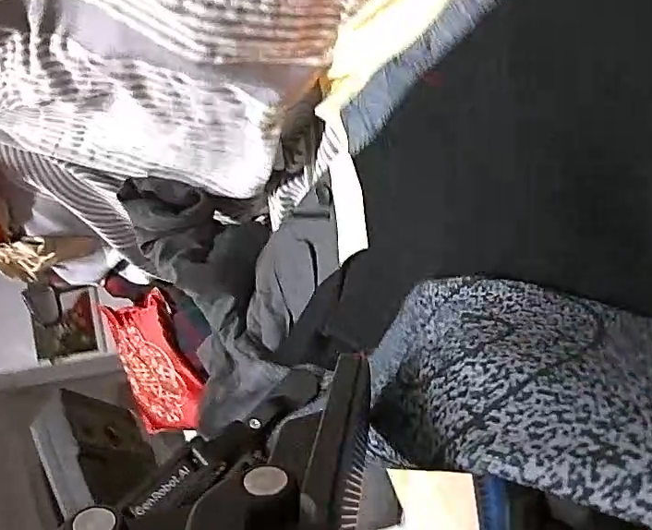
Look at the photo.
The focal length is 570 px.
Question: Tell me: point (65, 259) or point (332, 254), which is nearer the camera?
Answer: point (332, 254)

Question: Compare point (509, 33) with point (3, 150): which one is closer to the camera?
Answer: point (509, 33)

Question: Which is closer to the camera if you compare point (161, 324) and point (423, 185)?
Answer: point (423, 185)

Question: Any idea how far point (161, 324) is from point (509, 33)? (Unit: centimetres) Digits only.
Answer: 127.9

